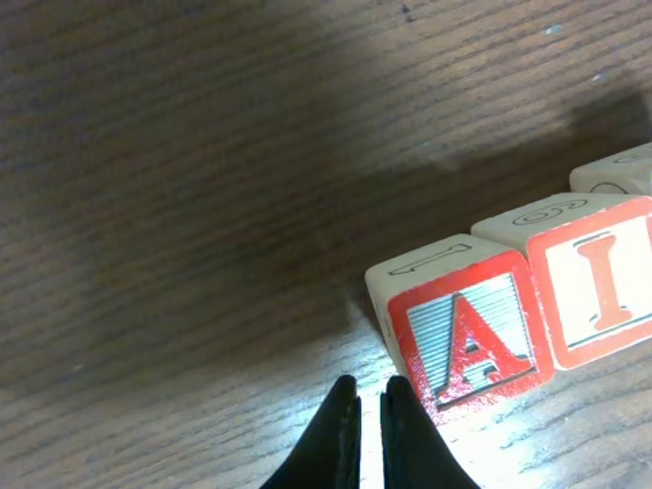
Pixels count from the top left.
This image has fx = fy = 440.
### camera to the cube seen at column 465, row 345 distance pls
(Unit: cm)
~8.5 centimeters

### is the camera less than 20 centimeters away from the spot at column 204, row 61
Yes

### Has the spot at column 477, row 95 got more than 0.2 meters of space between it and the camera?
No

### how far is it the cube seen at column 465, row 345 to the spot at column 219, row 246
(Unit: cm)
~6.2 centimeters

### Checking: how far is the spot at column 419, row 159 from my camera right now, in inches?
~4.4 inches

